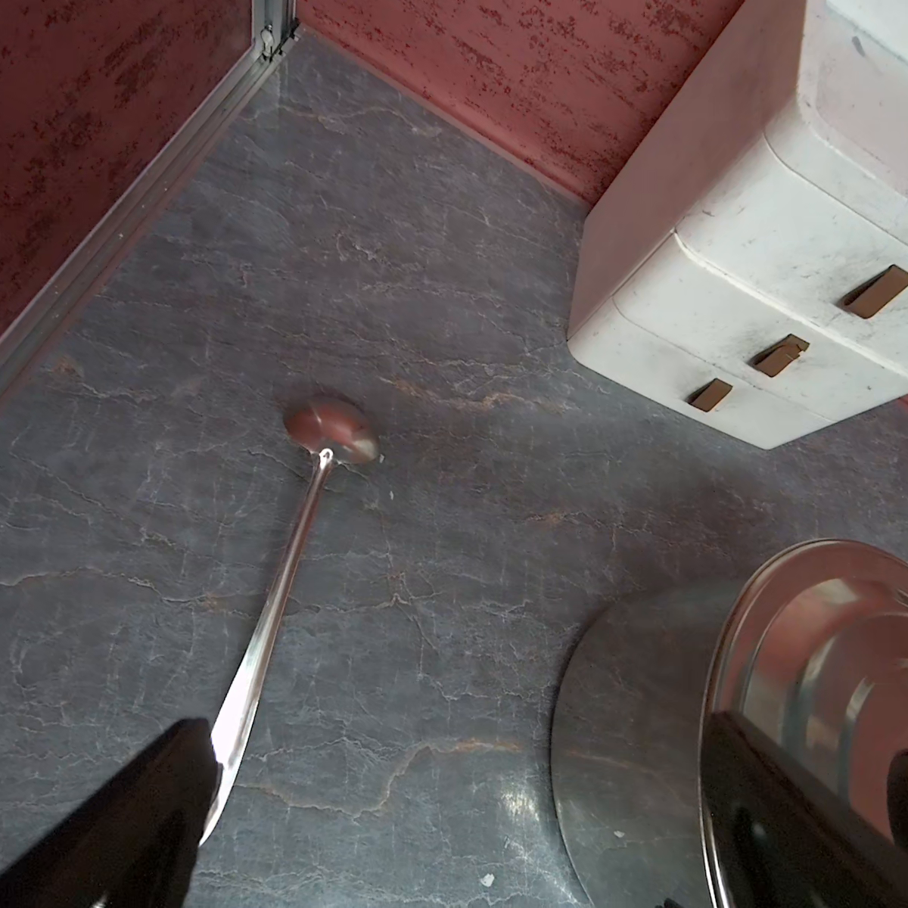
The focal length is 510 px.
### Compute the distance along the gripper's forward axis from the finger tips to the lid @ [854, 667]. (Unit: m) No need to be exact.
0.13

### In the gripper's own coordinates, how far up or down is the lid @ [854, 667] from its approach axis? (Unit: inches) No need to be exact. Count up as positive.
-5

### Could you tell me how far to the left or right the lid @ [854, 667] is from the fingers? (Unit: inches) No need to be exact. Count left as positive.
-8

